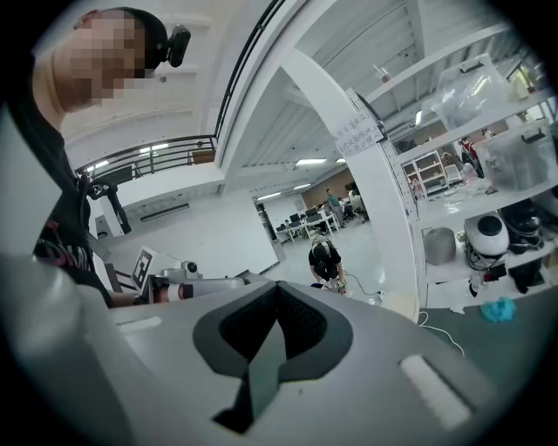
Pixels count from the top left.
> What's the depth of the point at x=174, y=226 in this frame?
Roughly 3.20 metres.
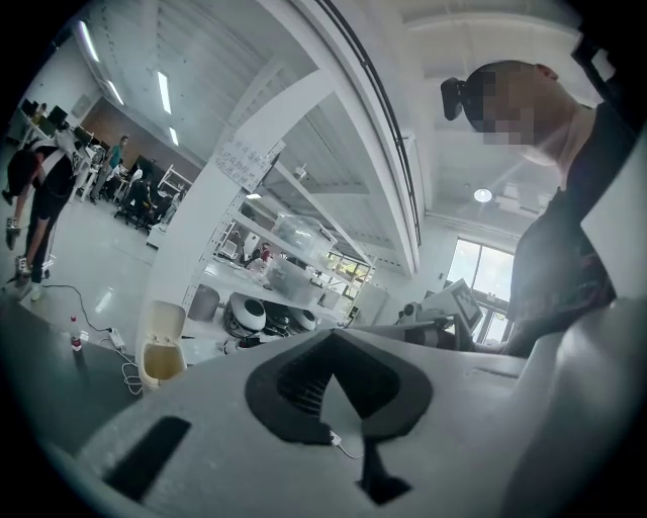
> What's the depth of the point at x=285, y=162 in this frame?
Roughly 2.69 metres.
